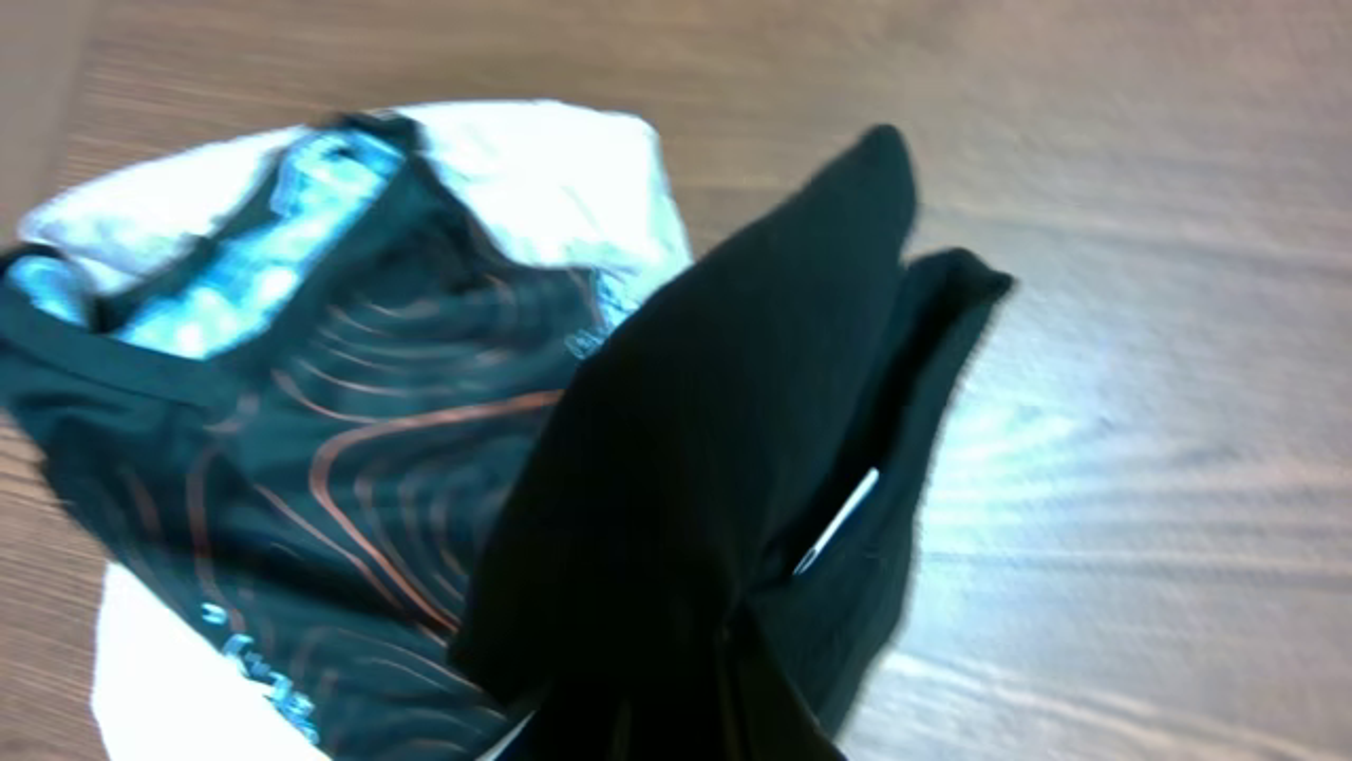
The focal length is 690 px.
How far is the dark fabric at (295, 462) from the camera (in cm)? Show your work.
Real size ≈ 16.6 cm
Endpoints: (167, 602), (493, 249)
Size in the image = √((493 - 167)² + (602 - 249)²) = 481 px
Depth = focal length × real size / size in the image = 690 × 16.6 / 481 = 23.8 cm
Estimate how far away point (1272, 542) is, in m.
0.301
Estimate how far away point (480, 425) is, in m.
0.241
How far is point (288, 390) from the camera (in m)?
0.241
